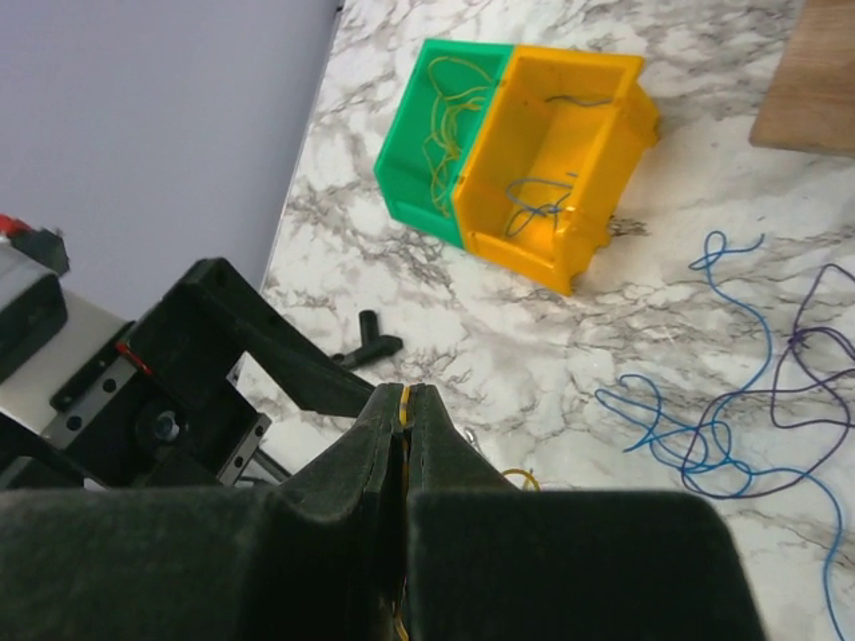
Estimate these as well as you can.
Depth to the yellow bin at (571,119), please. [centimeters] 48.7 cm
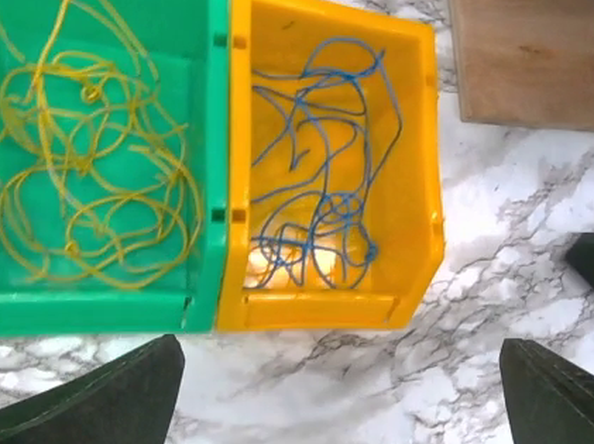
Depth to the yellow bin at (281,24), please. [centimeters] 30.1 cm
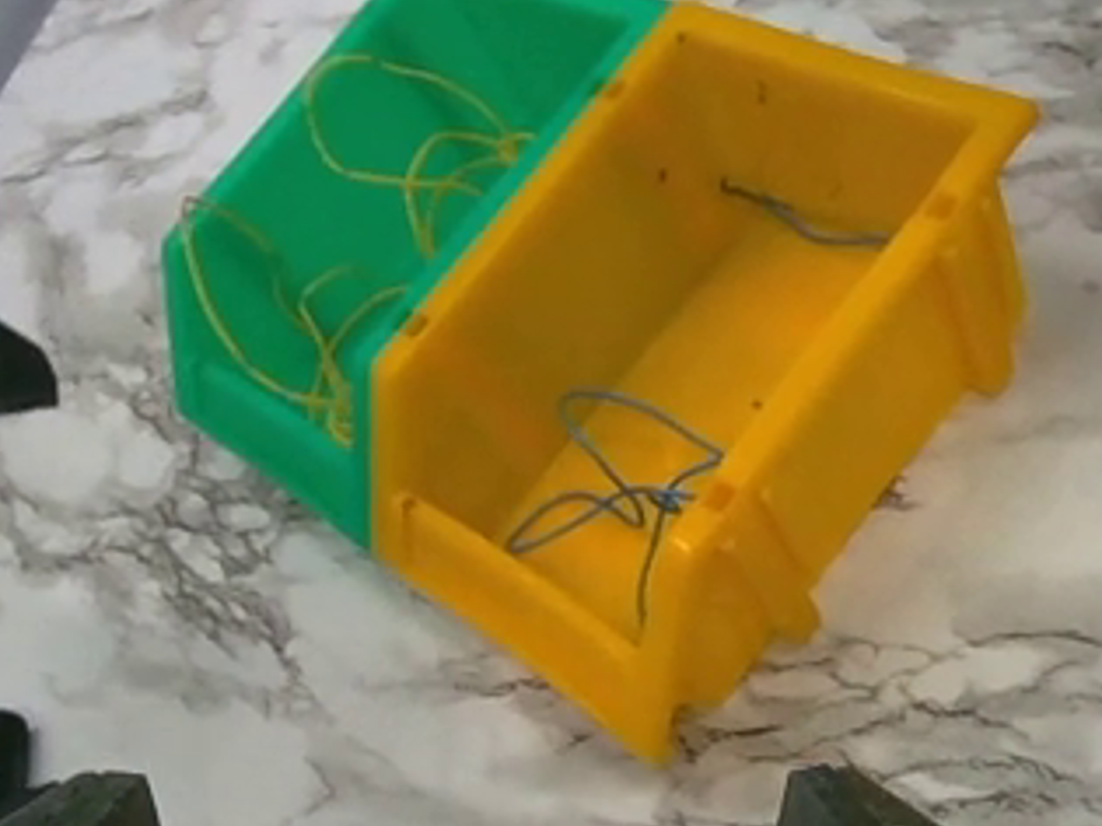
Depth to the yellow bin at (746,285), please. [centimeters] 43.2 cm
